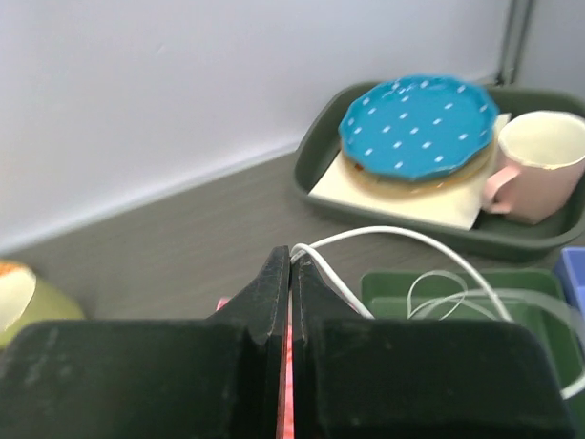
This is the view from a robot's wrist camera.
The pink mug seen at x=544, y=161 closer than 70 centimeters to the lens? Yep
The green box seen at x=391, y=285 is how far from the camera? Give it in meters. Close to 0.406 meters.
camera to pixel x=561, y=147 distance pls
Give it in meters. Roughly 0.362 meters from the viewpoint.
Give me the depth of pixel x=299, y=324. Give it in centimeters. 8.0 centimeters or so.
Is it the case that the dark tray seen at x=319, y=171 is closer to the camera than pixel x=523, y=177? Nope
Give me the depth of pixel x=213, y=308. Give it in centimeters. The camera is 48.1 centimeters from pixel x=213, y=308.
